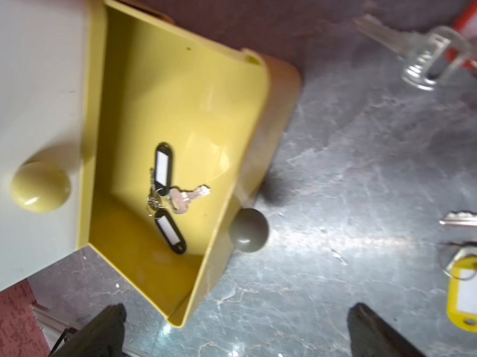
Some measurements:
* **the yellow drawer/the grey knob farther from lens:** The yellow drawer
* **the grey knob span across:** 3 centimeters
